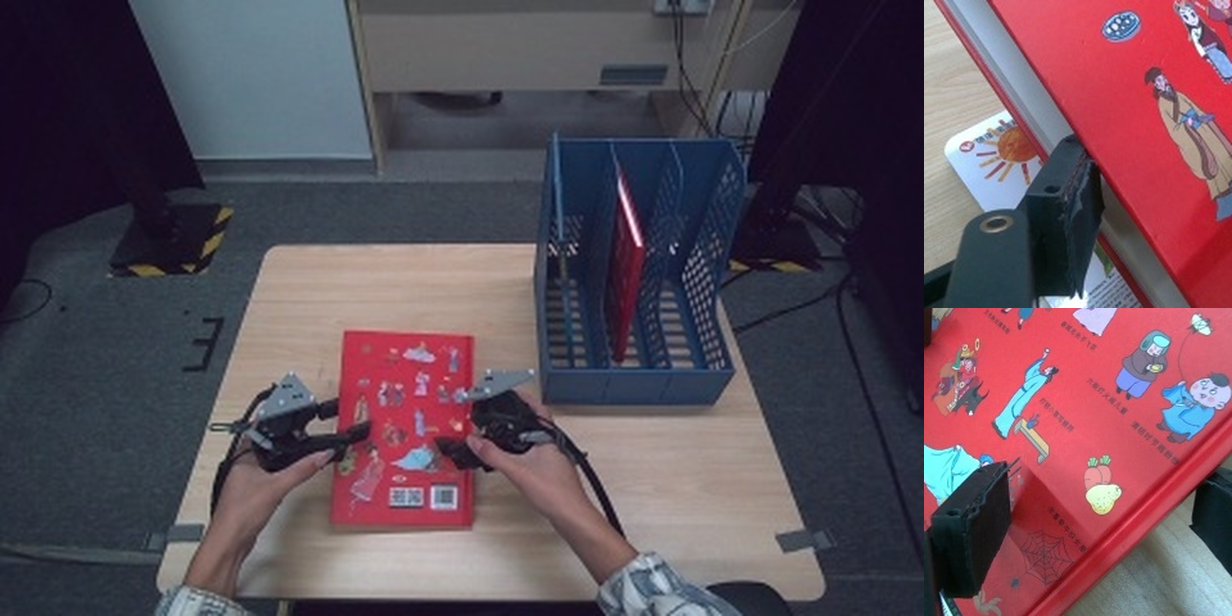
I want to know how far point (1153, 93) is from the camera.
[A] 3.6 inches
[B] 1.2 inches
[C] 2.1 inches
A
Please report the distance between the lens and the thin white leaflet near (1000, 155).
[A] 3.8 inches
[B] 2.0 inches
[C] 1.0 inches
[D] 7.2 inches
D
Point (1182, 150) or point (997, 101), farther from camera?
[A] point (997, 101)
[B] point (1182, 150)
A
At what distance from the camera does point (1199, 297) appear?
[A] 8.8 inches
[B] 6.1 inches
[C] 2.9 inches
[D] 4.2 inches
C
Is point (991, 201) more in the foreground than point (1059, 249)?
[A] No
[B] Yes
A
